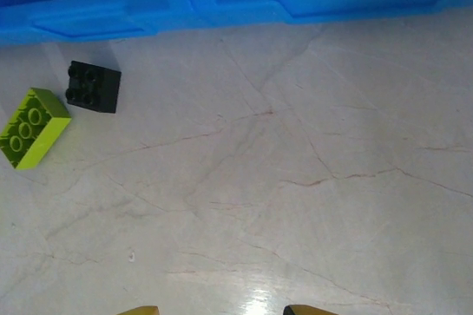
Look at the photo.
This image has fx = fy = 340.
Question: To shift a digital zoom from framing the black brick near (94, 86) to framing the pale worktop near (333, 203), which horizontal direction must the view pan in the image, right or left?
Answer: Right

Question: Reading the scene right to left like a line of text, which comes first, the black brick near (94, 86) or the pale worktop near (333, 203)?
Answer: The pale worktop

